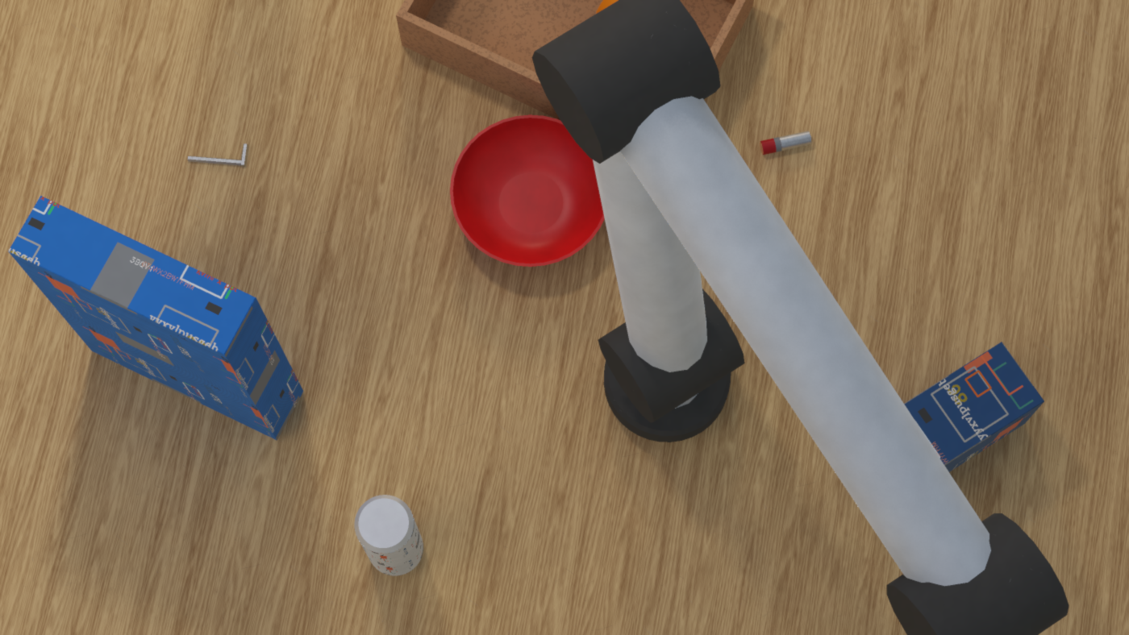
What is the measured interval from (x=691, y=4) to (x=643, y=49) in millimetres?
716

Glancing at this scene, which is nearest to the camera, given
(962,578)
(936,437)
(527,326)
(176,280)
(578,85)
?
(578,85)

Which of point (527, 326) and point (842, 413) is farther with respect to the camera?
point (527, 326)

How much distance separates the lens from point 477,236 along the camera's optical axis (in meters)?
2.095

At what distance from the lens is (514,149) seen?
2133 mm

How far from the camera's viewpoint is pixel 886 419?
1556mm

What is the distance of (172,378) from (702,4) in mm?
658

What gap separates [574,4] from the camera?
7.175ft

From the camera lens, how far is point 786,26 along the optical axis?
218.2cm

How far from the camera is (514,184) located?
213.2cm

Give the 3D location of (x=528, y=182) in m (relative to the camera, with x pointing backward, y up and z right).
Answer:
(-2.133, 0.135, -0.036)

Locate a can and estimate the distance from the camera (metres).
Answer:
[389,534], 1.905 metres

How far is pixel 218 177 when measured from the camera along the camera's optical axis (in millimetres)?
2141

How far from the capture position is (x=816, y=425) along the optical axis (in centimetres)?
156.2

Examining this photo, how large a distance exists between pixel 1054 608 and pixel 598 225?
66.6cm

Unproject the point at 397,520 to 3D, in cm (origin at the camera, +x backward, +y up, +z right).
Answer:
(-190.8, -18.1, -14.8)

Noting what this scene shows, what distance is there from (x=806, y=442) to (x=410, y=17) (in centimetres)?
56.8

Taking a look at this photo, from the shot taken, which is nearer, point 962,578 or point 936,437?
point 962,578

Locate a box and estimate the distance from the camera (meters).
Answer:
(160,317), 1.767 meters
